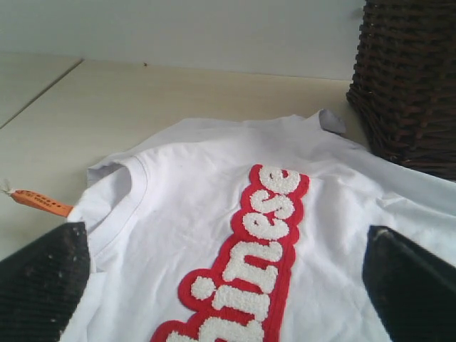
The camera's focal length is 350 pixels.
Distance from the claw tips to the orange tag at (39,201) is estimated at 0.264 m.
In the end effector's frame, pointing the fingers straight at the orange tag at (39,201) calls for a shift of 0.171 m left and 0.080 m down.
